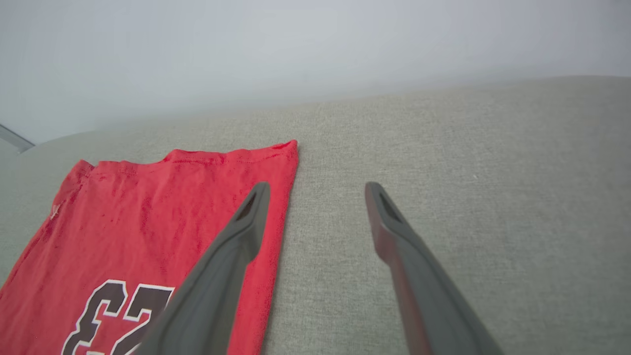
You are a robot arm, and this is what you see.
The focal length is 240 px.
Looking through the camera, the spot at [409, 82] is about 438 mm away.
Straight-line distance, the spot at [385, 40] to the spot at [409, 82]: 95 mm.
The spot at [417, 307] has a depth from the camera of 61 mm.
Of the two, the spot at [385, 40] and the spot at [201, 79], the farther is the spot at [201, 79].
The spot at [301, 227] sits 211 mm from the camera.
